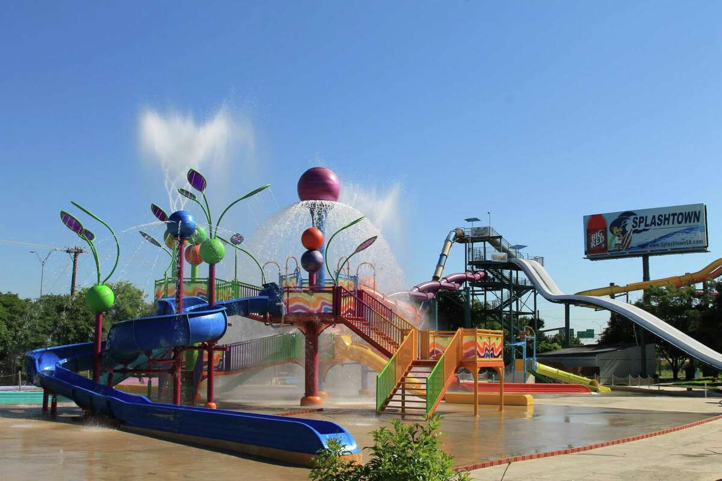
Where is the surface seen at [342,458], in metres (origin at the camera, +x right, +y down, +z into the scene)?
(-0.26, 3.12, 10.08)

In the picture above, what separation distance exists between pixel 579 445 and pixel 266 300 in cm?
1320

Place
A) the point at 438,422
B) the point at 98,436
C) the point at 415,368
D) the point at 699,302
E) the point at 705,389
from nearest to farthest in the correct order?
the point at 438,422, the point at 98,436, the point at 415,368, the point at 705,389, the point at 699,302

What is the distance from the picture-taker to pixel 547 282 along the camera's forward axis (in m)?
61.5

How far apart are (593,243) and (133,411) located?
59856mm

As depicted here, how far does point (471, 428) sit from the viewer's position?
59.0ft

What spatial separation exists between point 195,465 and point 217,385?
2056 centimetres

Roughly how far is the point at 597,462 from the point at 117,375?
1750cm

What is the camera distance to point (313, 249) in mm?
26422

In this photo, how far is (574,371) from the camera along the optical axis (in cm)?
5703

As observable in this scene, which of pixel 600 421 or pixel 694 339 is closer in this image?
pixel 600 421

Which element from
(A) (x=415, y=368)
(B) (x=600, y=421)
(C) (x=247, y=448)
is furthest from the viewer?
(A) (x=415, y=368)

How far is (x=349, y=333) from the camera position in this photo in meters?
31.2

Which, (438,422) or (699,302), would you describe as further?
(699,302)

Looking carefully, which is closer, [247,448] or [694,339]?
[247,448]

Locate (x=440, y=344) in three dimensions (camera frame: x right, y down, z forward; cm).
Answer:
(257, 334, 2272)

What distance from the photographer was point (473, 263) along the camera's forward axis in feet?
206

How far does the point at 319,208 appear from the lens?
2811cm

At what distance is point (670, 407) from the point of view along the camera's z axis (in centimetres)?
2722

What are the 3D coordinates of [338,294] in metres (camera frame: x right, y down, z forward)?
(-0.79, 1.87, 24.55)

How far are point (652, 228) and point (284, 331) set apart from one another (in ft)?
146

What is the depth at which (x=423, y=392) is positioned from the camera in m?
25.6

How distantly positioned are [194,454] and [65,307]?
45.8m
